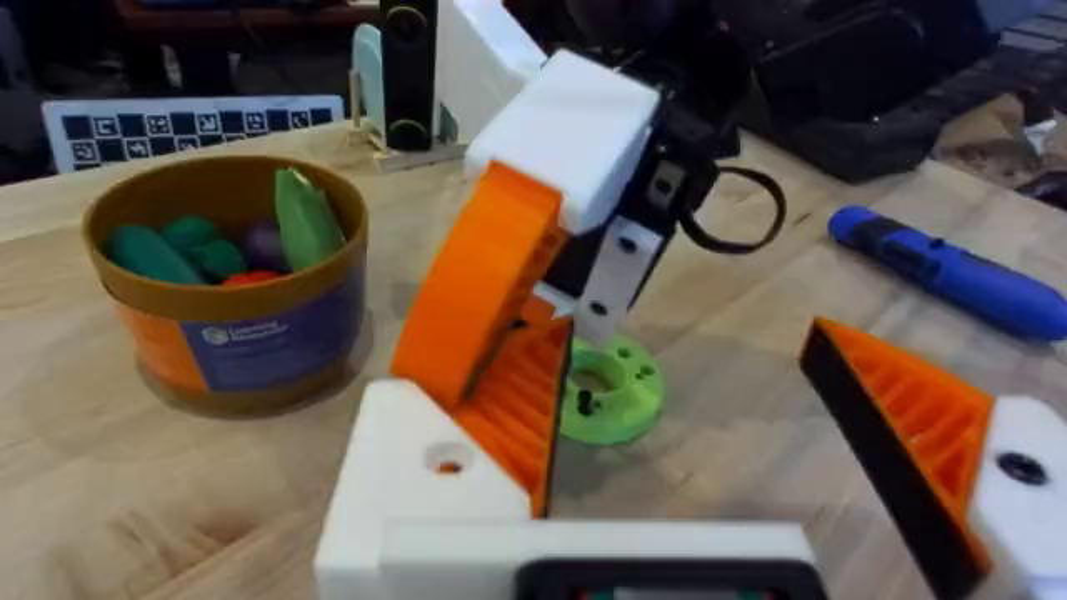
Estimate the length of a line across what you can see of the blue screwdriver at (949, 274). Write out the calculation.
Actual span ≈ 4.3 cm
Edge pixels: (939, 295), (962, 249)
Apparent span = sqrt((962 - 939)^2 + (295 - 249)^2) = 51 px
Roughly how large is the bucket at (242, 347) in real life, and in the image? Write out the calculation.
Actual span ≈ 15.6 cm
Edge pixels: (225, 157), (225, 414)
Apparent span = 414 - 157 = 257 px
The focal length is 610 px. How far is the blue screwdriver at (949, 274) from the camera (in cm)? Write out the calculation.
Depth = focal length * actual span / apparent span = 610 * 4.3 / 51 = 51.4 cm
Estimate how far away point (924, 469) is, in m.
0.117
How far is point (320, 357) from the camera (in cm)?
33.4
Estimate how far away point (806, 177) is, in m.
0.727
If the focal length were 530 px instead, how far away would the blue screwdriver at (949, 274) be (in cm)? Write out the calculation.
Depth = focal length * actual span / apparent span = 530 * 4.3 / 51 = 44.7 cm
